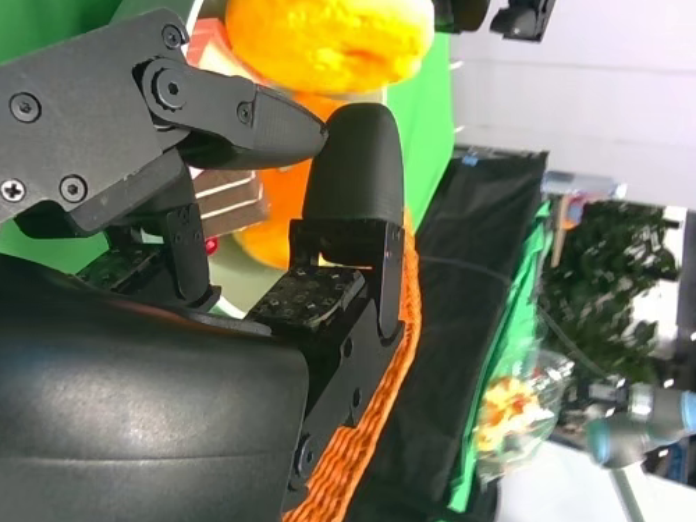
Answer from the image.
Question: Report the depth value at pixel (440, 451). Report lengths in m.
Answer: 0.936 m

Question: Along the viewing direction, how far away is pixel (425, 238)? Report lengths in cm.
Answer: 118.4 cm

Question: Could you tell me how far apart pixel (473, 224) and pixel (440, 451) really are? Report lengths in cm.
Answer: 48.2 cm

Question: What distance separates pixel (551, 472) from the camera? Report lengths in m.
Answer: 1.828 m

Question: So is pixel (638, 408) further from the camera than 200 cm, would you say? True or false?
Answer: false

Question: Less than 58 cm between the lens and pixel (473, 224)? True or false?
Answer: false

